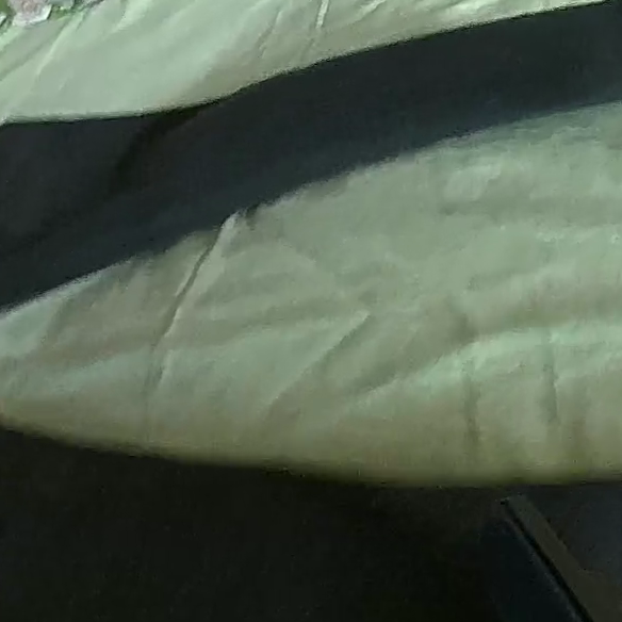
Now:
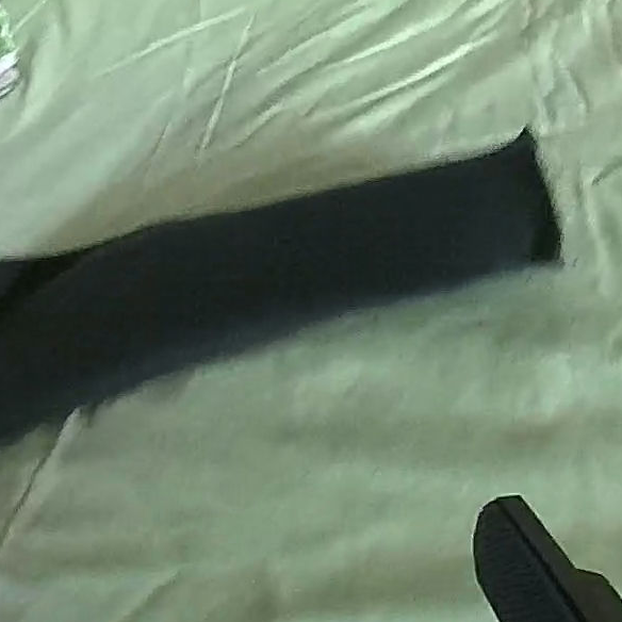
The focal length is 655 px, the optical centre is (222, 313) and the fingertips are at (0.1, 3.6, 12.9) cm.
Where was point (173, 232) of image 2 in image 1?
[319, 66]
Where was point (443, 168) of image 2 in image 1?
[559, 13]
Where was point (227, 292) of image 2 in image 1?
[381, 105]
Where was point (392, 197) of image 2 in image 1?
[521, 34]
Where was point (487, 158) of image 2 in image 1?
[594, 5]
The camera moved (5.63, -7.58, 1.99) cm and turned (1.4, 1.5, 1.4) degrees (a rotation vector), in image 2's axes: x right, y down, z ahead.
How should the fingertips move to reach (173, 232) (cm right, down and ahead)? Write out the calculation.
Match in image 1: (319, 66)
Lens distortion: too large to triangulate
Depth ≈ 27.9 cm
Right of the camera = (x − centre x) × depth / focal length = (173 − 222) × 27.9 / 655 = -2.1 cm
Down from the camera = (y − centre y) × depth / focal length = (232 − 313) × 27.9 / 655 = -3.5 cm
From the fingertips = (right, down, depth) − fingertips = (-2.1, -3.5, 27.9) − (0.1, 3.6, 12.9) = (-2.2, -7.1, 15.0) cm
Between the fingers? no
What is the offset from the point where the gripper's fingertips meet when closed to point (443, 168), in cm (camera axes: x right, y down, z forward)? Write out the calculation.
Match in image 1: (559, 13)
Lens distortion: too large to triangulate
Depth ≈ 22.0 cm
Right of the camera ≈ 7.9 cm
Down from the camera ≈ -5.2 cm
From the fingertips = (right, down, depth) − fingertips = (7.9, -5.2, 22.0) − (0.1, 3.6, 12.9) = (7.8, -8.8, 9.1) cm
Between the fingers? no
